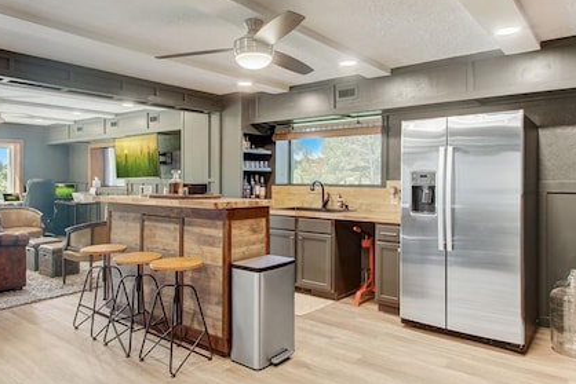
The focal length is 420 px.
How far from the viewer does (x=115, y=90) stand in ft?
15.7

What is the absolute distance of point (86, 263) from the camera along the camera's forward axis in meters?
6.34

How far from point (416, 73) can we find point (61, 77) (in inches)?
146

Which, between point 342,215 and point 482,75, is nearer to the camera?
point 482,75

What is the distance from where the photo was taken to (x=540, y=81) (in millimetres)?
3711

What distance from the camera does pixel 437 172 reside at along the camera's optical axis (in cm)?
378

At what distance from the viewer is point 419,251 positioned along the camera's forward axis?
393cm

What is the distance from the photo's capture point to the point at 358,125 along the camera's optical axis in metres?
5.37

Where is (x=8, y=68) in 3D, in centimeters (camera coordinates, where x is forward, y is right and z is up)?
(381, -262, 117)

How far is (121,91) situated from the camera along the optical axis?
15.9 feet

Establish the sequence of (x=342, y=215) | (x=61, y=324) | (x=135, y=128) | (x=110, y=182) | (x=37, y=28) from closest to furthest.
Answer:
1. (x=37, y=28)
2. (x=61, y=324)
3. (x=342, y=215)
4. (x=135, y=128)
5. (x=110, y=182)

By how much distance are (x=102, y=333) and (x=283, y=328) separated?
169 cm

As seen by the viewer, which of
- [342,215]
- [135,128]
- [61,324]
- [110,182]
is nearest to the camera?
[61,324]

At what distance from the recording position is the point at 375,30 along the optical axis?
341cm

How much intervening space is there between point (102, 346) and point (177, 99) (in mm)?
3188

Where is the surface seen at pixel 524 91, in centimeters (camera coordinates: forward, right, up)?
(381, 209, 90)

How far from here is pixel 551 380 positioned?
303 centimetres

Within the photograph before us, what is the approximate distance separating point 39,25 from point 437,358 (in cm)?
394

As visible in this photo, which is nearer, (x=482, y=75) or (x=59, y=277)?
(x=482, y=75)

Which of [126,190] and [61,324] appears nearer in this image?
[61,324]

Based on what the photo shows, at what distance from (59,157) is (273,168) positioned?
6375mm

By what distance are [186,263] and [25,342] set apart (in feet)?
5.56

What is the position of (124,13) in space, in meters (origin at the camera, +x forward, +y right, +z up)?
(3.00, -1.20, 1.32)
